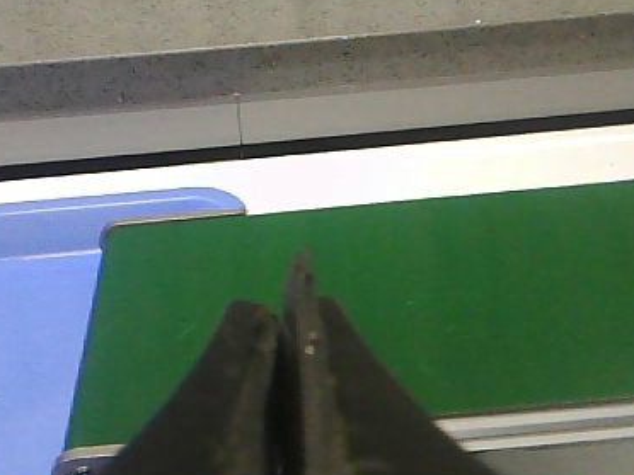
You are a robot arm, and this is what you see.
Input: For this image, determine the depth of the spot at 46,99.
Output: Looks like 0.583 m.
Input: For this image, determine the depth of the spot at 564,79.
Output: Looks like 0.614 m.
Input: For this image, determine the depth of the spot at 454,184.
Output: Looks like 0.592 m.
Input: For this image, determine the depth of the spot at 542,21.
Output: Looks like 0.583 m.
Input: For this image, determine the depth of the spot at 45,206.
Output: Looks like 0.532 m.
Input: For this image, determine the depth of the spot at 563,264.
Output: Looks like 0.413 m.
